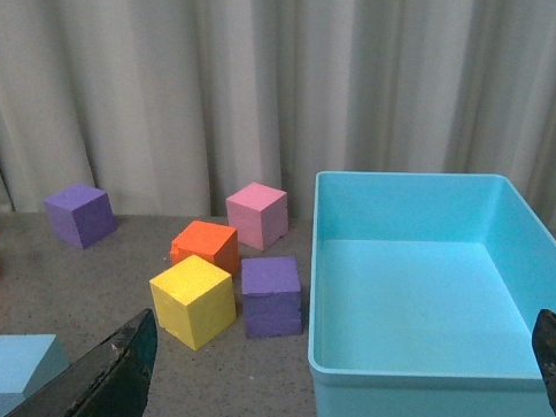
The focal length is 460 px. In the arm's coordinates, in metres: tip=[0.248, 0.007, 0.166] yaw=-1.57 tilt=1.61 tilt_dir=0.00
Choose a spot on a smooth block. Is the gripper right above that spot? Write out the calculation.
Smooth block: at (5, 379)
Spot straight below the gripper: below the image
Offset right in the image: about -0.241 m
Offset up in the image: about 0.174 m
Image right, in the arm's axes = (cos(yaw), sin(yaw)) = (cos(-1.57), sin(-1.57)) = (0.001, -1.000)
Image up, in the arm's axes = (-sin(yaw), cos(yaw)) = (1.000, 0.001)
Move = offset right * image right + offset up * image up = -0.241 * (0.001, -1.000) + 0.174 * (1.000, 0.001) = (0.174, 0.241) m
Target = tip + move = (0.248, 0.007) + (0.174, 0.241) = (0.422, 0.248) m
Length of the move = sqrt(0.174^2 + 0.241^2) = 0.297 m
Lined up (within 0.02 m)? 0.297 >= 0.02, so no
